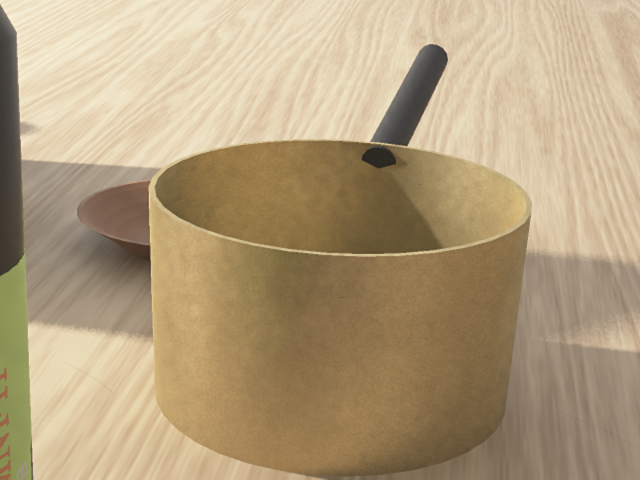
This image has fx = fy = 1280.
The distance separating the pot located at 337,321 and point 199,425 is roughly 0.101 m.
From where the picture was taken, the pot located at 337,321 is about 0.590 m away.
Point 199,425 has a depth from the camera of 0.640 m.
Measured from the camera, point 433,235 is 0.760 m away.
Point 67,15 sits 1.753 m from the camera.
